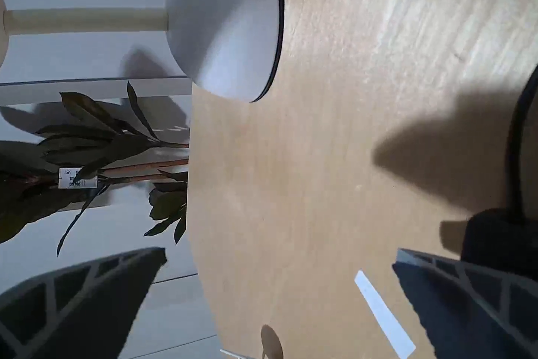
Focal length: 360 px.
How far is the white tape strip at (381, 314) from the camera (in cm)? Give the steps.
Actual size ≈ 4.4 cm
Edge pixels: (355, 275), (409, 355)
Size in the image = √((409 - 355)² + (355 - 275)²) = 97 px
Depth = focal length · actual size / size in the image = 360 · 4.4 / 97 = 16.3 cm
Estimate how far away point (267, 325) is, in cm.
30.7
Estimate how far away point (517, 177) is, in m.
0.099
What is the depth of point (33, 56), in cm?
127.1
